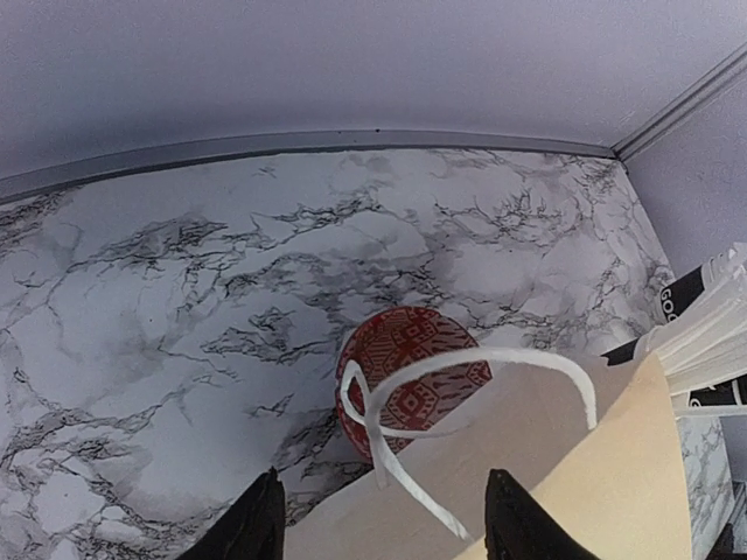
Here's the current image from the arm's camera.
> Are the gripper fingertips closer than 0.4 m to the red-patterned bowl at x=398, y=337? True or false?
True.
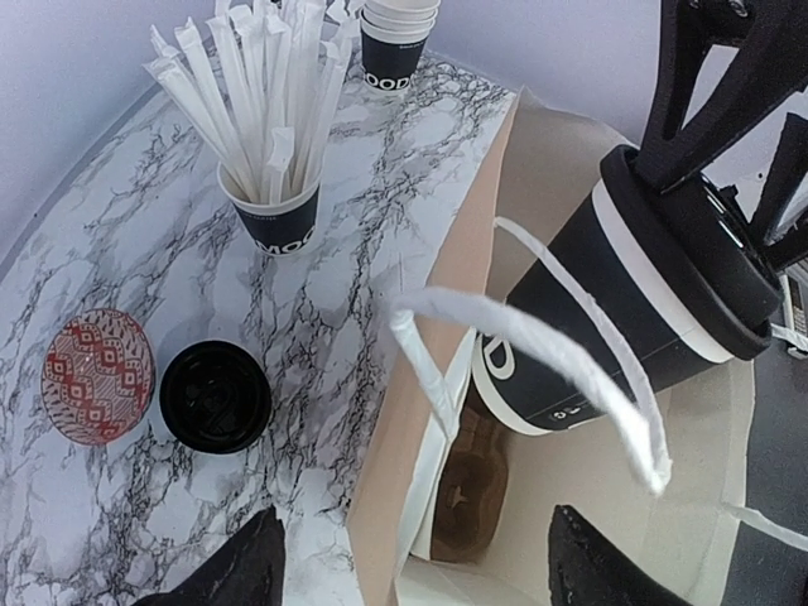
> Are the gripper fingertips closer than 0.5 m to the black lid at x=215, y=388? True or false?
True.
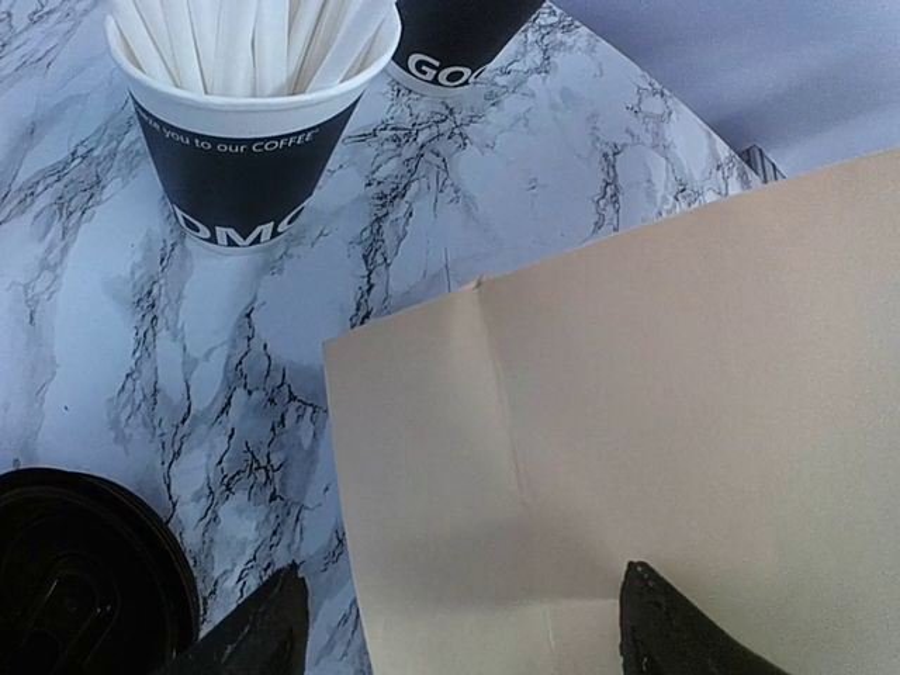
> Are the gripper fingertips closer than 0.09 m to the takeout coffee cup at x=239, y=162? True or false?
False.
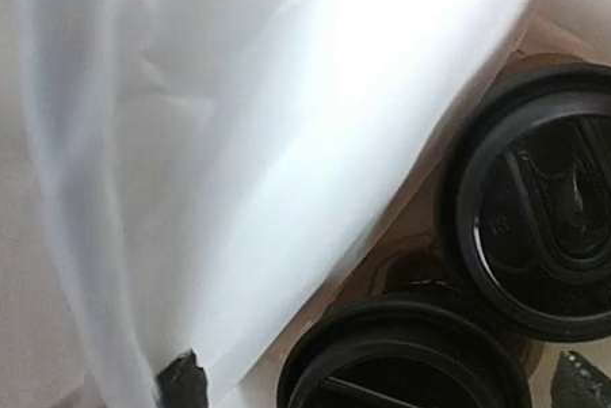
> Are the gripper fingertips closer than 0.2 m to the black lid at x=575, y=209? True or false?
True.
